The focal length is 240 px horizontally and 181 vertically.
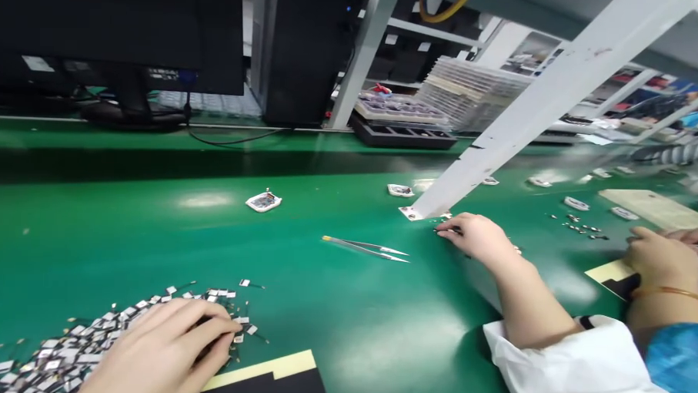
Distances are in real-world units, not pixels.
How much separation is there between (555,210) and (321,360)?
0.65 meters

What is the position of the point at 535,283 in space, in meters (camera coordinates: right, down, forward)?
(0.203, 0.128, 0.287)

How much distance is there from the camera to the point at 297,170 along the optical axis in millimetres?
802

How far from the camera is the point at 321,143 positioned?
0.71 meters

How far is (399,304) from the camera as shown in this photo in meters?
0.28

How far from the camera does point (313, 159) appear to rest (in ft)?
2.48

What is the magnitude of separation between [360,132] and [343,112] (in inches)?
3.23

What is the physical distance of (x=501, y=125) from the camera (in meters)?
0.33

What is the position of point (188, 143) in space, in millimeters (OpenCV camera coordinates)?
(-355, -156, 493)

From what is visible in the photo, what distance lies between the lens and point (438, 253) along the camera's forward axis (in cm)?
37.0

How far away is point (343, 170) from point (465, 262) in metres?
0.51

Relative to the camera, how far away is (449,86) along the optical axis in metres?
0.93

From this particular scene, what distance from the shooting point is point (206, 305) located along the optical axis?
17.7cm

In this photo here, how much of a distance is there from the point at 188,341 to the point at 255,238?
174 mm

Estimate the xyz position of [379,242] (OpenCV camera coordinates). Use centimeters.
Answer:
(4.4, 8.9, 35.3)

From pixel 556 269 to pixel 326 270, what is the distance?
0.40m

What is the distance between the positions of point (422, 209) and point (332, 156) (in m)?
0.41

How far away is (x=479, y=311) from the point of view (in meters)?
0.31
